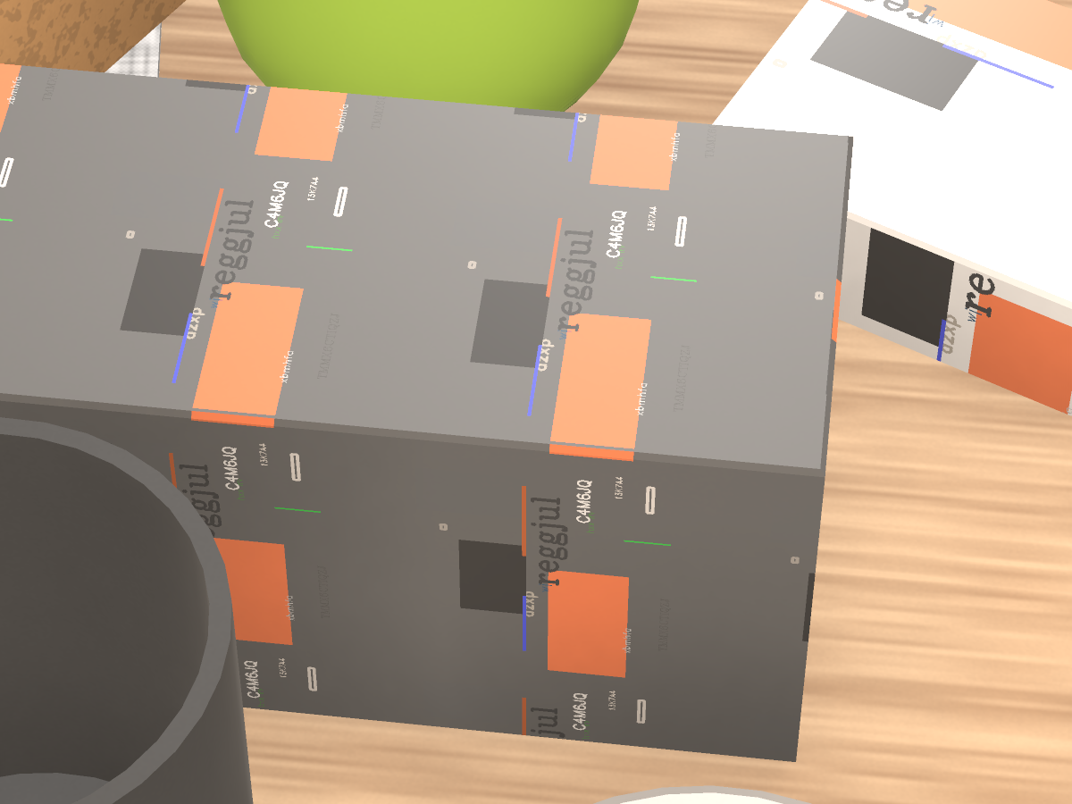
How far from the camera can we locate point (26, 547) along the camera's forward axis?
1.638 feet

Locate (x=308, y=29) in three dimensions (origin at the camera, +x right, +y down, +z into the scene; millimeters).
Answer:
(-39, -65, 598)

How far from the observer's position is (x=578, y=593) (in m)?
0.522

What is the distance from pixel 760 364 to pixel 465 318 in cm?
4.4

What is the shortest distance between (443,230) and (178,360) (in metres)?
0.047

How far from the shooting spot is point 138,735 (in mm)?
528

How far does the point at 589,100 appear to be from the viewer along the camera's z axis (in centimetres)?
65.1

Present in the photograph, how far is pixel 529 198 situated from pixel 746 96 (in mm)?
94

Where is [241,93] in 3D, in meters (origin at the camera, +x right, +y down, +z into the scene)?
(-0.047, -0.049, 0.545)

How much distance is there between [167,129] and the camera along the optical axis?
0.540 m

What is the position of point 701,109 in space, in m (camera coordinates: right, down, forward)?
(0.031, -0.055, 0.650)

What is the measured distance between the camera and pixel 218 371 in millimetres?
507

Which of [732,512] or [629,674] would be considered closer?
[732,512]

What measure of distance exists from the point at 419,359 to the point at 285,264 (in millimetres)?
28

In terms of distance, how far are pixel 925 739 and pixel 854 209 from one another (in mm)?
96

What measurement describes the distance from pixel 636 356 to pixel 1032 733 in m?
0.101

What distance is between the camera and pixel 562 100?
0.616m

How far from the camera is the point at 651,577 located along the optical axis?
0.517 m

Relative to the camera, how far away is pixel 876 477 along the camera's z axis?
1.939ft
